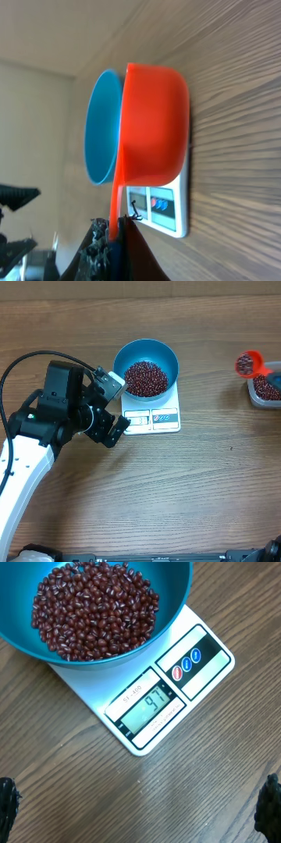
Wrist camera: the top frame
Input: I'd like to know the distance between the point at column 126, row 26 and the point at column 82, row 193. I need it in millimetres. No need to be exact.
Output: roughly 489 millimeters
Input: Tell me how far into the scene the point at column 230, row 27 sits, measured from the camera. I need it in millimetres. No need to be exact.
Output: roughly 302 millimeters
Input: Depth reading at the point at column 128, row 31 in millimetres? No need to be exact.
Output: roughly 589 millimeters
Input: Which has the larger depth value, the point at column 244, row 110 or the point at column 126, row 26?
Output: the point at column 126, row 26
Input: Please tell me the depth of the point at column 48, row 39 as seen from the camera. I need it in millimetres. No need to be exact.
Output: roughly 727 millimeters
